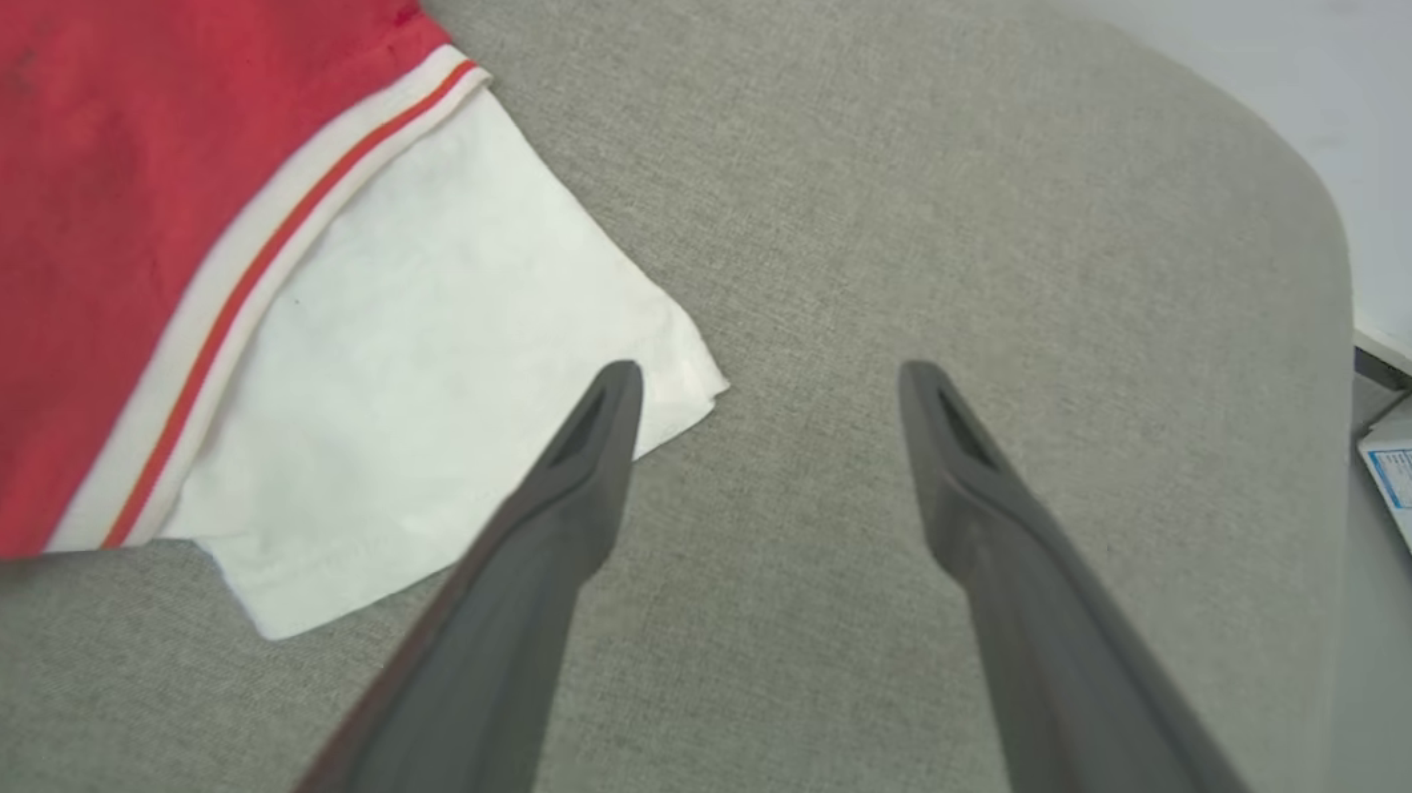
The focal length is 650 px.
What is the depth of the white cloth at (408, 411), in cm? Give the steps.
True size ≈ 13.6 cm
Edge pixels: (223, 574), (606, 237)
Size in pixels = √((606 − 223)² + (574 − 237)²) = 510 px
Depth = focal length × true size ÷ size in pixels = 650 × 13.6 ÷ 510 = 17.3 cm
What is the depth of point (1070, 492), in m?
0.231
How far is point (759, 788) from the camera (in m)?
0.184
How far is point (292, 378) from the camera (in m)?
0.175
